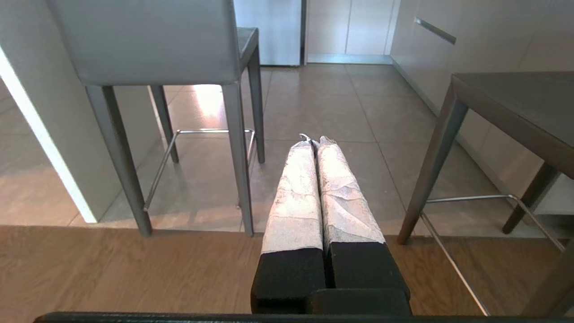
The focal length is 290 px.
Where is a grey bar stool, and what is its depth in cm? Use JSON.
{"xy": [120, 34], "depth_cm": 60.0}
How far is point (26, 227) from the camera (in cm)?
100.2
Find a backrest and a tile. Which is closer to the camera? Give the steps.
Backrest: at (140, 41), depth ~ 61.1 cm
Tile: at (315, 115), depth ~ 174.4 cm
Depths: 61.1 < 174.4
Answer: backrest
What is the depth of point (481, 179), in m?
1.243
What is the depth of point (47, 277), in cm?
85.0
